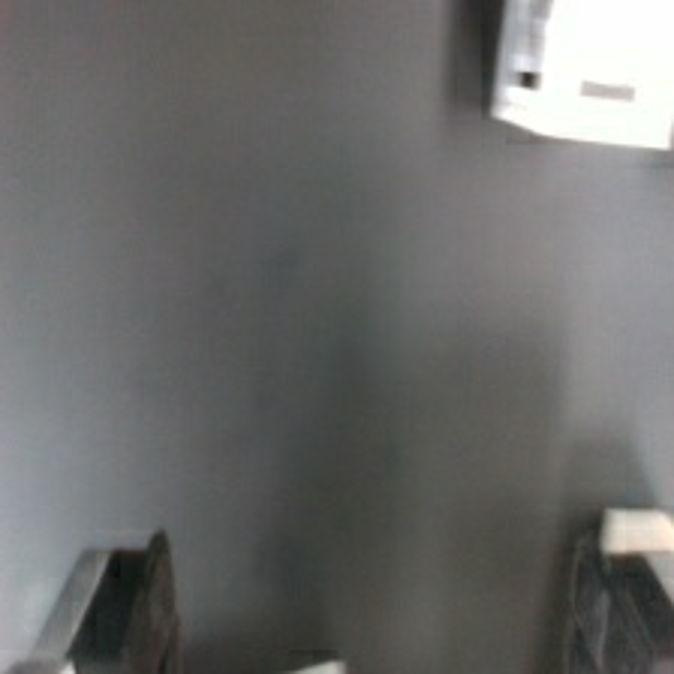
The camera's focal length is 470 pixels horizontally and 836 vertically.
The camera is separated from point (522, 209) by 6.1 in.
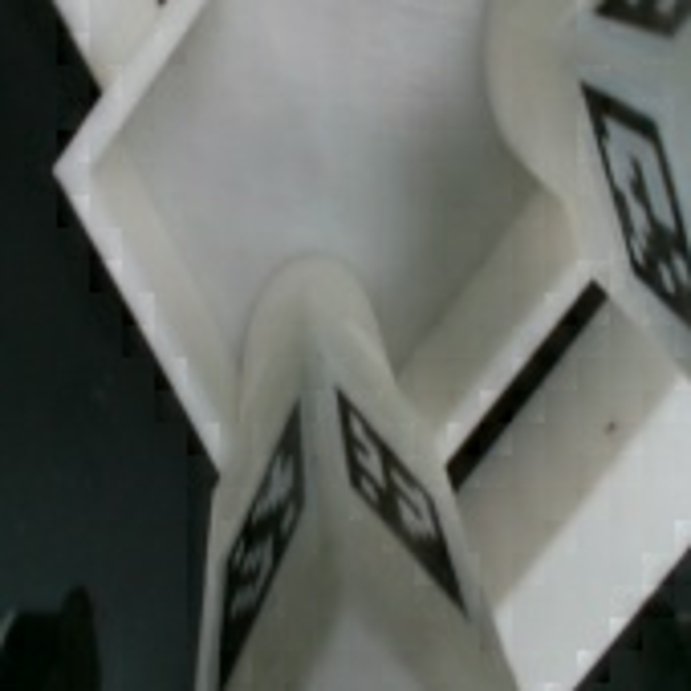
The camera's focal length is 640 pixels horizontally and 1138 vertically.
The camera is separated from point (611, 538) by 5.4 in.
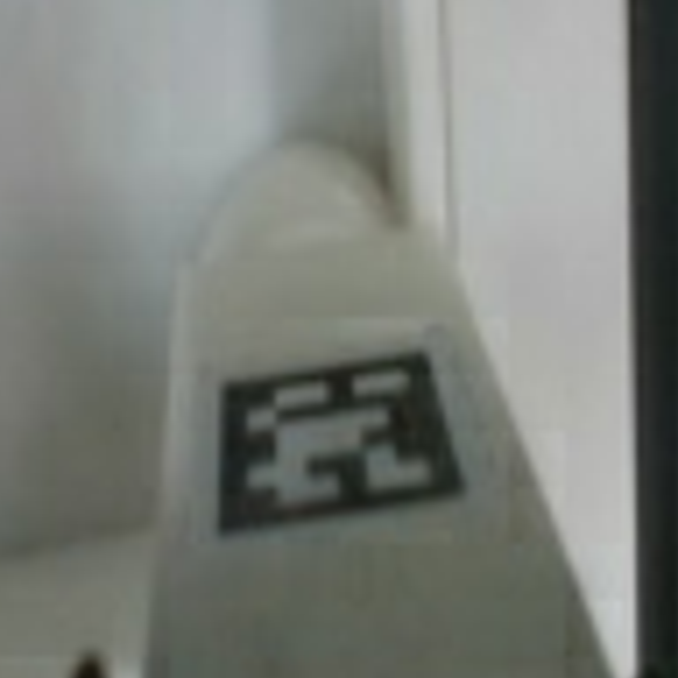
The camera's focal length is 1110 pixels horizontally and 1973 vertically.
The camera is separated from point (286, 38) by 6.2 in.
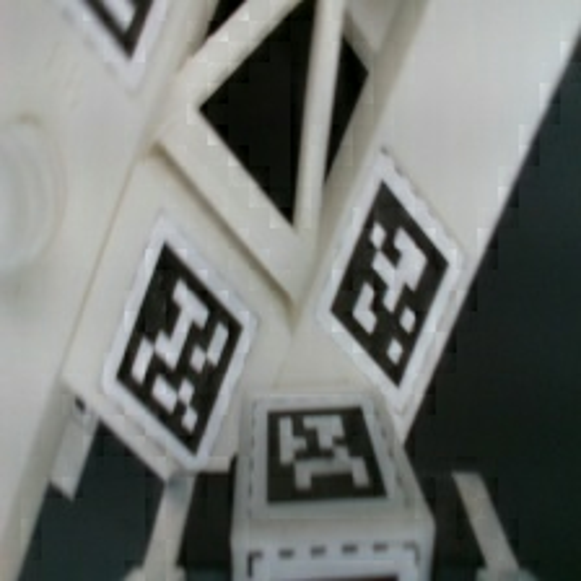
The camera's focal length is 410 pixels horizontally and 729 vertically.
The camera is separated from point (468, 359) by 7.6 in.
